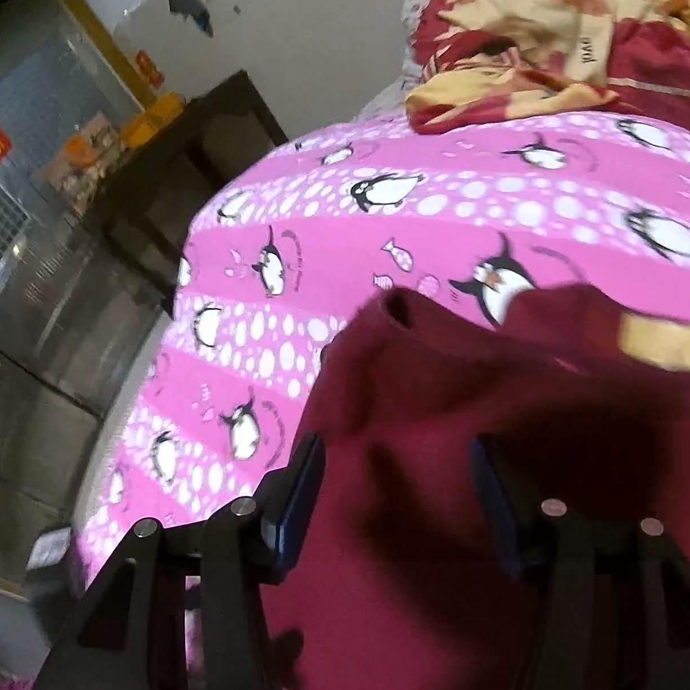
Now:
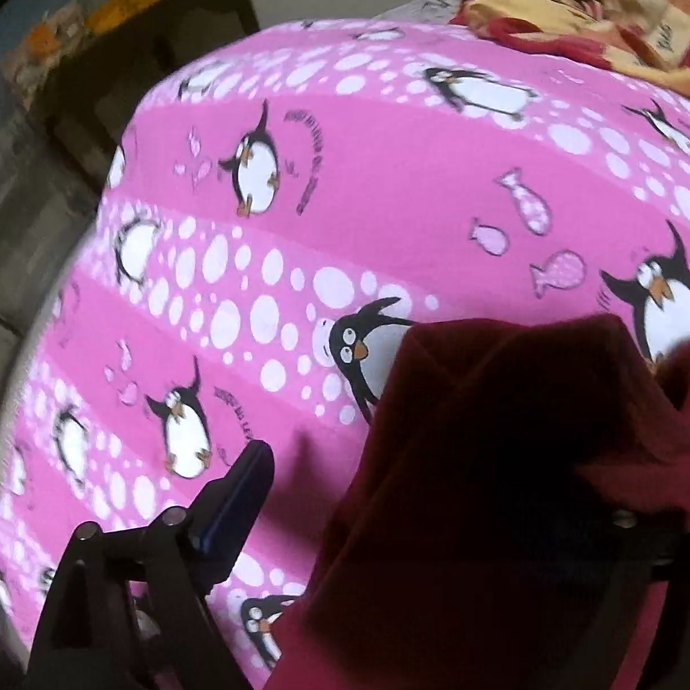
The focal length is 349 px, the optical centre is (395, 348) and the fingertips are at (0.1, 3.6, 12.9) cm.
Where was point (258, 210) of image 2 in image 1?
[277, 293]
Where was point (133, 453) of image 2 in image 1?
[210, 450]
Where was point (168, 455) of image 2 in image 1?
[232, 447]
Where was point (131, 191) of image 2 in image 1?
[199, 289]
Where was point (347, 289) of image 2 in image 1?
[324, 329]
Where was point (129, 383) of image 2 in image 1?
[208, 408]
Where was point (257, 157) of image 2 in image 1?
[271, 261]
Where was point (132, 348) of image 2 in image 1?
[211, 387]
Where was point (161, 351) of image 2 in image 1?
[229, 386]
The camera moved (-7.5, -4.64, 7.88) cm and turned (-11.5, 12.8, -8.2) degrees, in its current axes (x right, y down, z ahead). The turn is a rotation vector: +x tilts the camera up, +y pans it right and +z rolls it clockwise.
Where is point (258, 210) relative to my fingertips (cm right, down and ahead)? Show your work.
Same point in image 1: (277, 293)
Lens distortion: large, but it has little effect on this depth
Corrected for the turn = (277, 293) rotated by (11.5, -12.8, 8.2) degrees = (187, 181)
Disparity in x = 187 − 258 = -71 px
Pixels from centre = 187 − 395 = -208 px
Depth = (focal length × move right − pixels from centre × move ahead) ÷ disparity = (349 × (-7.5) − (-208) × 7.88) ÷ (-71) = (-2617.5 − (-1639.04)) ÷ (-71) = -978.46 ÷ (-71) = 13.8 cm
Right of the camera ≈ -6.1 cm
Down from the camera ≈ -6.2 cm
Offset = (right, down, depth) − fingertips = (-6.1, -6.2, 13.8) − (0.1, 3.6, 12.9) = (-6.2, -9.8, 0.9) cm
Would closing now pinch that exact spot? no
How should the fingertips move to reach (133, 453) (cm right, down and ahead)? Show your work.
Same point in image 1: (210, 450)
Lens distortion: too large to triangulate
Depth by eye ≈ 14.7 cm
Right of the camera ≈ -14.7 cm
Down from the camera ≈ 5.8 cm
Offset = (right, down, depth) − fingertips = (-14.7, 5.8, 14.7) − (0.1, 3.6, 12.9) = (-14.8, 2.2, 1.8) cm
Would closing now pinch that exact spot? no
